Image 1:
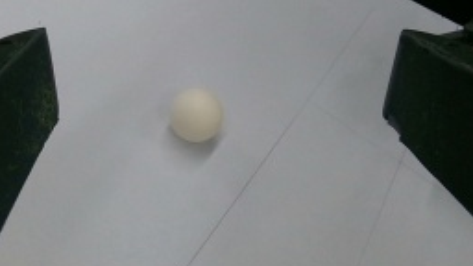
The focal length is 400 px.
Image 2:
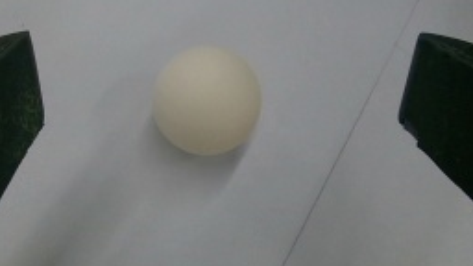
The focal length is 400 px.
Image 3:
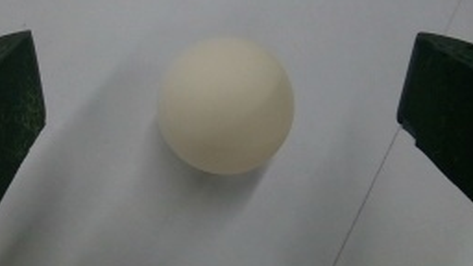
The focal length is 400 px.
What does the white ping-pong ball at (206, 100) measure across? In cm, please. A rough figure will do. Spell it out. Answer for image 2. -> four centimetres
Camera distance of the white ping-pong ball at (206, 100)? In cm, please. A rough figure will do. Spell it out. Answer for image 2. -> thirteen centimetres
